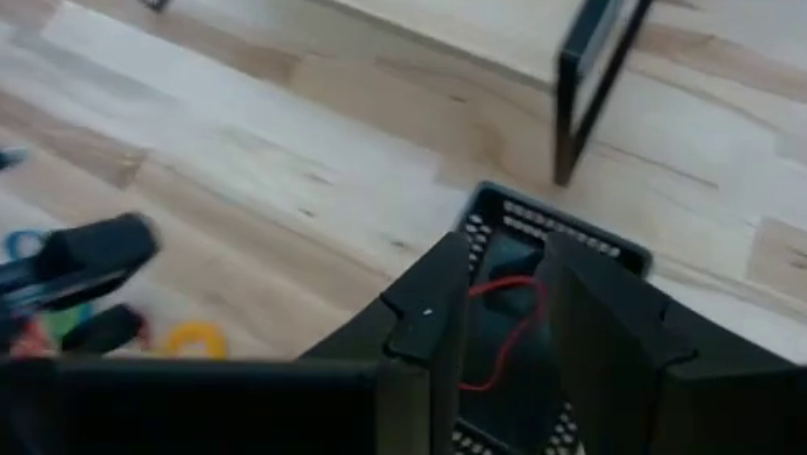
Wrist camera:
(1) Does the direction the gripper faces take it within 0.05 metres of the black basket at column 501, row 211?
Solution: no
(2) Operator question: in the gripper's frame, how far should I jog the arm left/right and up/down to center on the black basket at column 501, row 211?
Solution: It's 1.7 centimetres to the right and 9.5 centimetres down in the gripper's frame.
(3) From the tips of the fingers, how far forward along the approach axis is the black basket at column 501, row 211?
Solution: Something like 21.5 centimetres.
